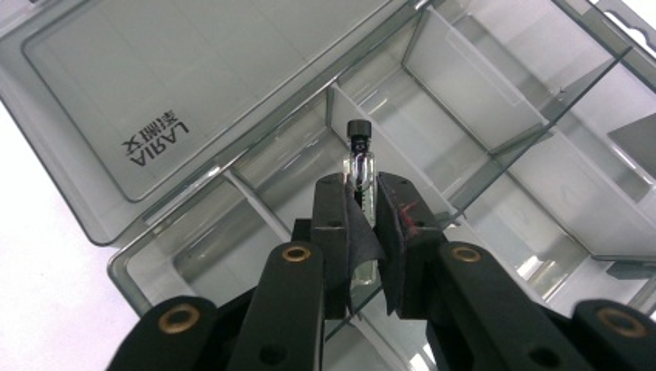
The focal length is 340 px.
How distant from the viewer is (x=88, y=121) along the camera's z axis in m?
0.158

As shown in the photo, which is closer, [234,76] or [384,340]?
[384,340]

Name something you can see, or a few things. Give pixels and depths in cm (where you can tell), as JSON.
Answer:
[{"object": "divider", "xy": [478, 99], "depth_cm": 14.0}, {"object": "small glass vial", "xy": [359, 158]}, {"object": "lid", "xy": [192, 70], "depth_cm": 16.4}]

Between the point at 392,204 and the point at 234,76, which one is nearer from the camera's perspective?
the point at 392,204

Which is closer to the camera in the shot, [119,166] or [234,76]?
[119,166]

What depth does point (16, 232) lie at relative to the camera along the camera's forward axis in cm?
14.8

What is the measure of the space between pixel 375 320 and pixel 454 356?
8.4cm

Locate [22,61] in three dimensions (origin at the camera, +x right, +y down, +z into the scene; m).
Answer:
(-0.149, -0.061, 0.163)

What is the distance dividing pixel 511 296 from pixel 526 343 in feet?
0.036

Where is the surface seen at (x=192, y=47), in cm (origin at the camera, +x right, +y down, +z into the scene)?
(-6.8, -6.9, 16.7)

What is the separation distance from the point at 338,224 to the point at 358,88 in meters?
0.102

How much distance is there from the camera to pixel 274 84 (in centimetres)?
16.4

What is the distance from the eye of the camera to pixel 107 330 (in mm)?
142

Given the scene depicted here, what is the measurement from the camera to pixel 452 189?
15.5 cm

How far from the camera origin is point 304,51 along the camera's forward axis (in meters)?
0.168

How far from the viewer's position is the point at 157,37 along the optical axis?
0.167 m

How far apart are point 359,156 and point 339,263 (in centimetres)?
3.1

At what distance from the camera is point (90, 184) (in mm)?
153
